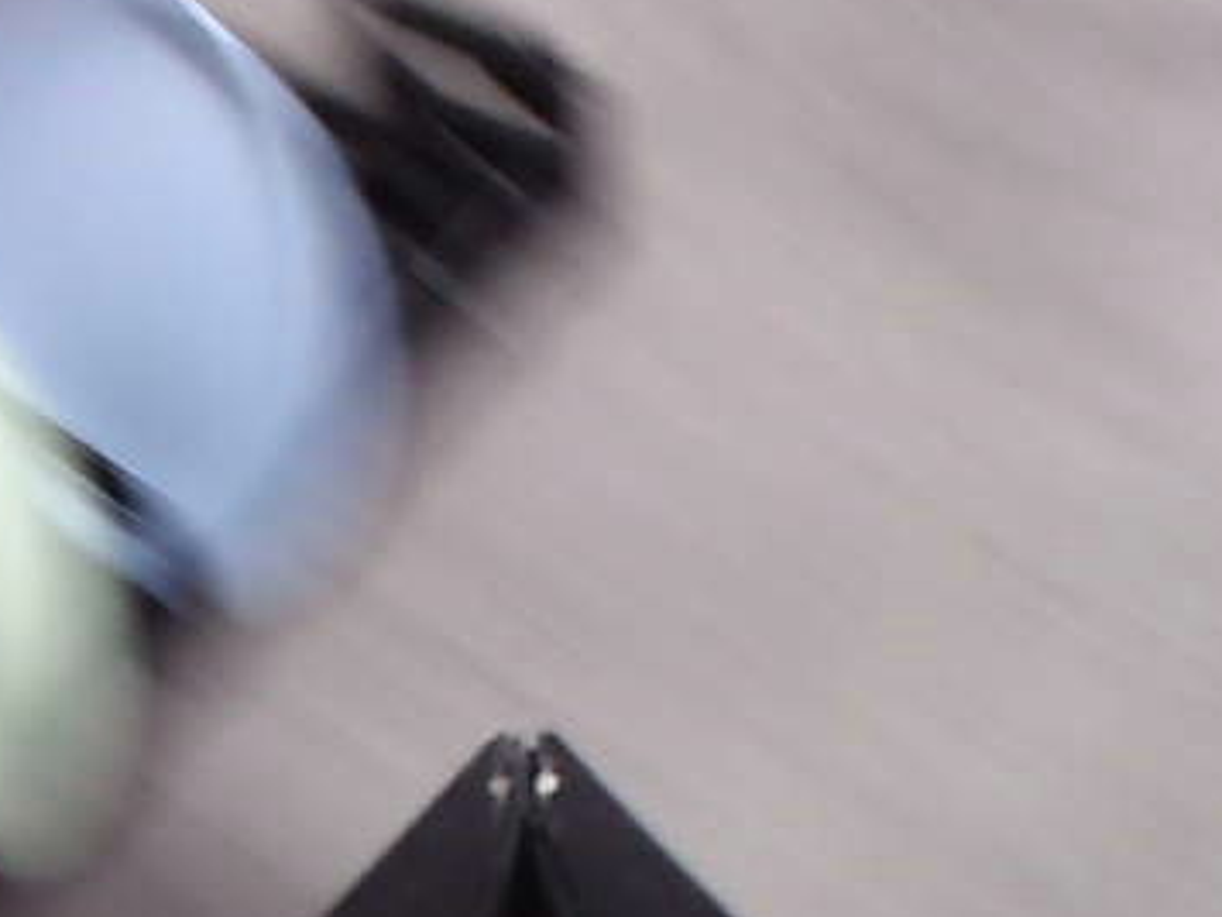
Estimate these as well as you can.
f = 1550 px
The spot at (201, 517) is 4.7 cm above the tabletop.
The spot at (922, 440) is 0.0 cm above the tabletop.
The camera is 44.9 cm above the tabletop.
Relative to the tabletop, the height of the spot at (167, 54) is 13.9 cm.
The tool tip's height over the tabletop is 32.8 cm.
